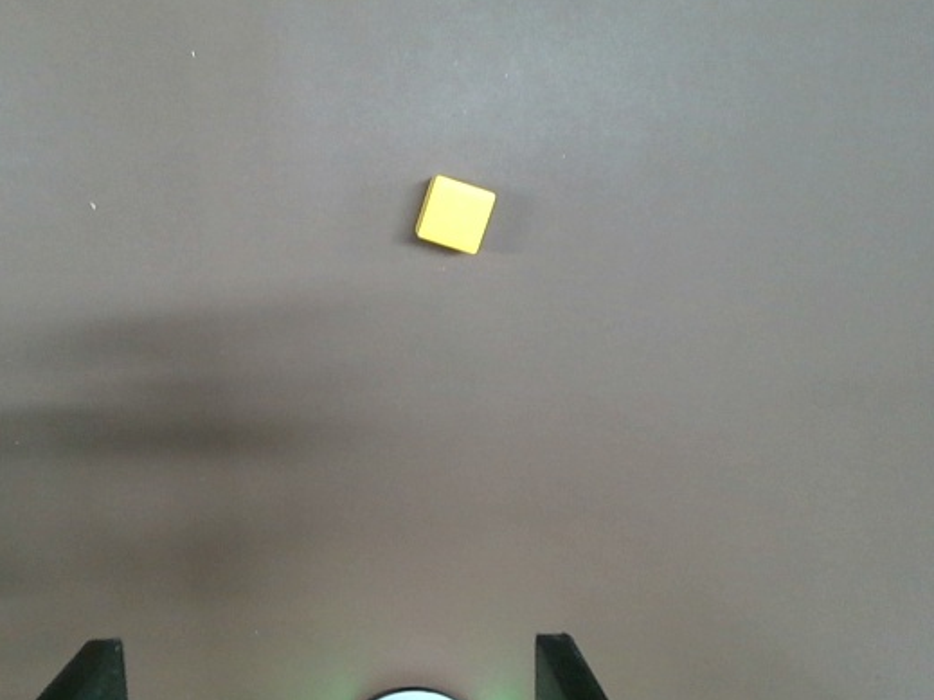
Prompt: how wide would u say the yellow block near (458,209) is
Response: 5.4 cm

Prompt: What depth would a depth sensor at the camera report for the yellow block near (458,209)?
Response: 56.3 cm

